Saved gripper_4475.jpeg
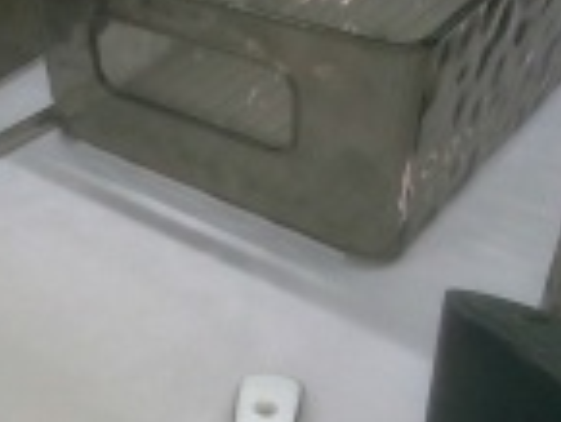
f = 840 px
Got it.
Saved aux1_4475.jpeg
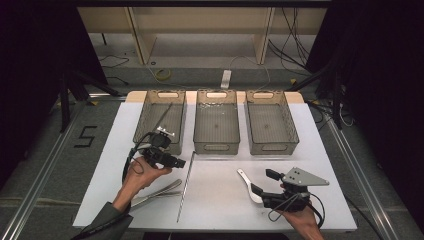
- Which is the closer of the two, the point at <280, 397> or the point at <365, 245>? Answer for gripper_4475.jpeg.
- the point at <280, 397>
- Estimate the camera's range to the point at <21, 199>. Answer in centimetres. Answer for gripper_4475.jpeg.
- roughly 31 cm
